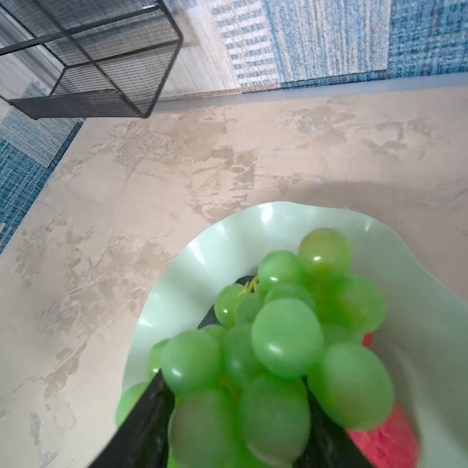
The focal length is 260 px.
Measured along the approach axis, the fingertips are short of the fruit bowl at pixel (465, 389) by 17 mm.
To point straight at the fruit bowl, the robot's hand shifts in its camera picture down.
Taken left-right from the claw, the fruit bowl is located 113 mm to the right.
